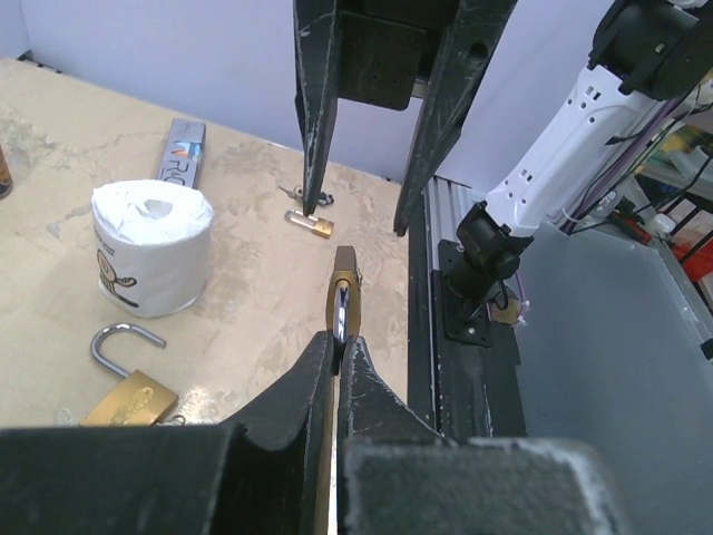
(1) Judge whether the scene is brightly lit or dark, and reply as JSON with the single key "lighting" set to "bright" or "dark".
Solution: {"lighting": "bright"}
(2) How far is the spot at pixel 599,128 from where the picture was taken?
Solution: Approximately 0.441 metres.
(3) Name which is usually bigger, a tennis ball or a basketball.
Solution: A basketball
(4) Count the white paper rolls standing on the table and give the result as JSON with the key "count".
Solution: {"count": 1}
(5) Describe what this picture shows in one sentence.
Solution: A dark gripper holds a small metal object above a beige tabletop with brass padlocks and a white paper roll, while part of a white and black robot arm is visible on the right.
